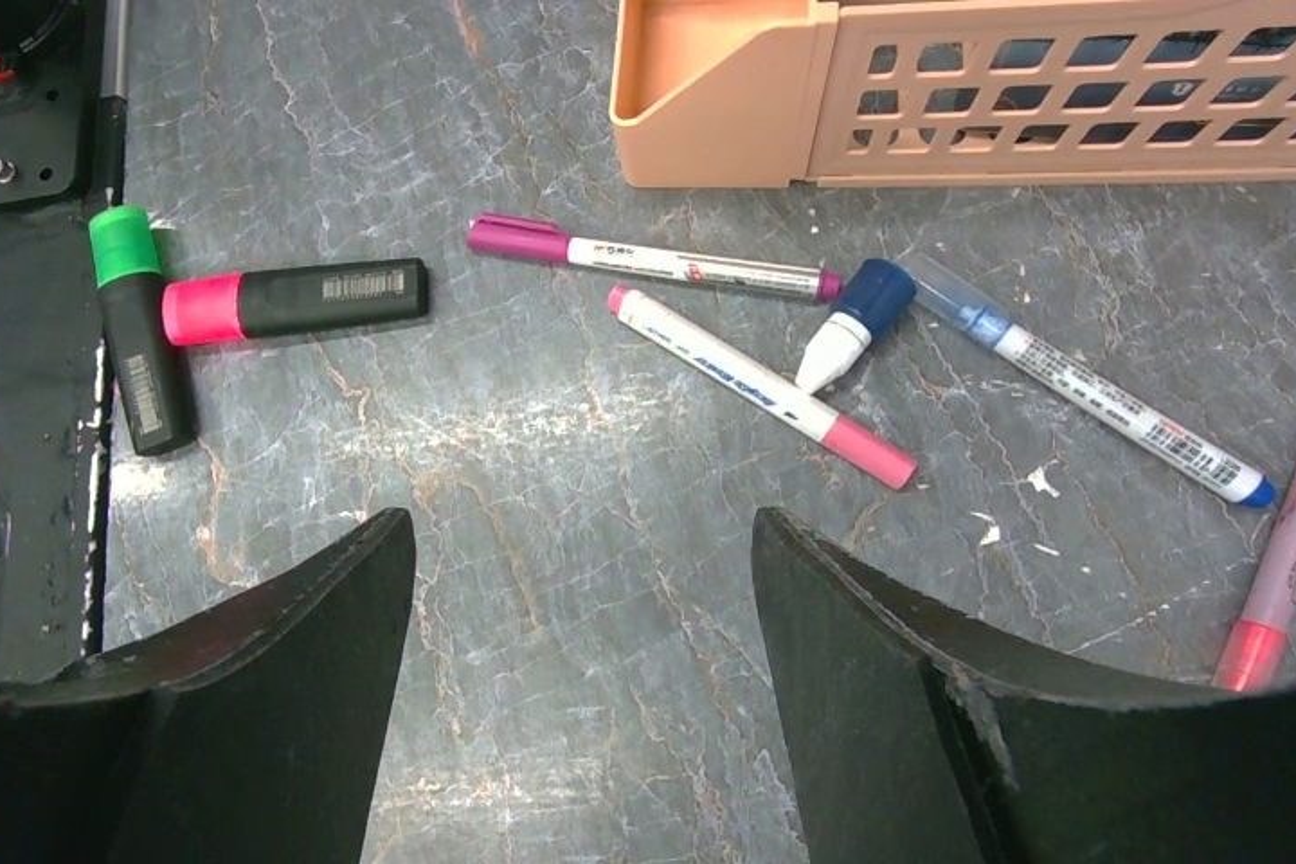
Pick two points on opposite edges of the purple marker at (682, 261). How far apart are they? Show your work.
Actual size ≈ 14.0 cm
Edges: (468, 230), (841, 284)
Size in pixels = √((841 - 468)² + (284 - 230)²) = 377 px
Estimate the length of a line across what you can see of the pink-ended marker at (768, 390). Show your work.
Actual size ≈ 12.2 cm
Edges: (610, 293), (909, 477)
Size in pixels = √((909 - 610)² + (477 - 293)²) = 351 px
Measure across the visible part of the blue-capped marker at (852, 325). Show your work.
Actual size ≈ 5.3 cm
Edges: (800, 388), (901, 268)
Size in pixels = √((901 - 800)² + (388 - 268)²) = 157 px
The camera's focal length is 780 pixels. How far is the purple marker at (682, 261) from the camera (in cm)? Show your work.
Distance from the camera = focal length × actual size / size in pixels = 780 × 14.0 / 377 = 29.0 cm
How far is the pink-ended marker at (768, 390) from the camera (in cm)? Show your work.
Distance from the camera = focal length × actual size / size in pixels = 780 × 12.2 / 351 = 27.1 cm
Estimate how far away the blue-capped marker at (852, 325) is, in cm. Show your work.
Distance from the camera = focal length × actual size / size in pixels = 780 × 5.3 / 157 = 26.3 cm
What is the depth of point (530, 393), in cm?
29.5
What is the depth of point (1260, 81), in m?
0.228
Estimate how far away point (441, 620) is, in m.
0.282
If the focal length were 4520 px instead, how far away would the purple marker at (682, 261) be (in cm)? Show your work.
Distance from the camera = focal length × actual size / size in pixels = 4520 × 14.0 / 377 = 167.9 cm
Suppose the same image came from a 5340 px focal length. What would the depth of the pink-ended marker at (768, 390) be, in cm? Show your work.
Distance from the camera = focal length × actual size / size in pixels = 5340 × 12.2 / 351 = 185.6 cm
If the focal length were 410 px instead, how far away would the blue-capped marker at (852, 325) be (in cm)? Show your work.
Distance from the camera = focal length × actual size / size in pixels = 410 × 5.3 / 157 = 13.8 cm
